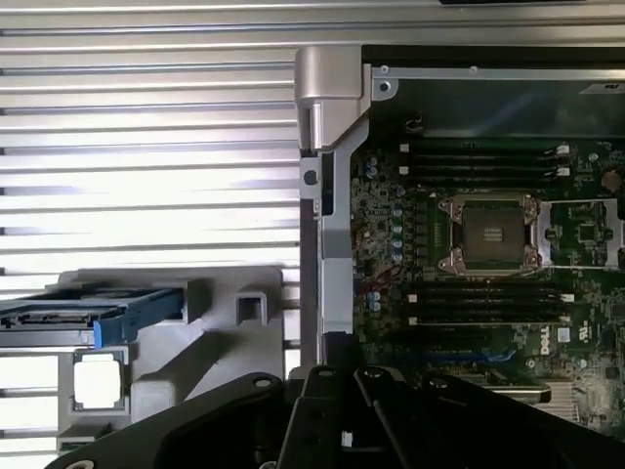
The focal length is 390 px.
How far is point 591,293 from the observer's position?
0.36 m

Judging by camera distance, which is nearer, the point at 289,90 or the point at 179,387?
the point at 179,387

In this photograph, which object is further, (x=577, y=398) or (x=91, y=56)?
(x=91, y=56)

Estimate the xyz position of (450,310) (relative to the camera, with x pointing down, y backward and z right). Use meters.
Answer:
(0.065, -0.354, 0.126)

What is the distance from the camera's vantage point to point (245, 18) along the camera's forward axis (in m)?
0.39

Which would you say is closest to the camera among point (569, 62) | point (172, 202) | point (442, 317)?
point (569, 62)

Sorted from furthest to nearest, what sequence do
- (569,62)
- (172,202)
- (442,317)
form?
1. (172,202)
2. (442,317)
3. (569,62)

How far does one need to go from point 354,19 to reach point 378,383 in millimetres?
382

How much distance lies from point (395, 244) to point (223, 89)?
0.23 metres

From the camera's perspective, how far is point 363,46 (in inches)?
8.33

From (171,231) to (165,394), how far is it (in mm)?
184

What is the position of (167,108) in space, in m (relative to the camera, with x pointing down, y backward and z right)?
(-0.130, -0.383, -0.146)

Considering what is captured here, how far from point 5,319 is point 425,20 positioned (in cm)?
43.1

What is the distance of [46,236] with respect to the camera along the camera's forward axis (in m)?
0.38

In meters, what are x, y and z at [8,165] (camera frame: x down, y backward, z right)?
(-0.073, -0.382, -0.305)

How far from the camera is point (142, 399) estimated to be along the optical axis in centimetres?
23.5

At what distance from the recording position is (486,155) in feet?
1.18

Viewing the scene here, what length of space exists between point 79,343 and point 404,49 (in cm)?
25.1

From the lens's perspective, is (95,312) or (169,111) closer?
(95,312)

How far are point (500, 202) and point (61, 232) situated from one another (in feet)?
1.40

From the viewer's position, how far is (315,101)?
0.22 meters

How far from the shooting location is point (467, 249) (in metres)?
0.36

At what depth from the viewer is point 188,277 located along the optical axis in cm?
37.6
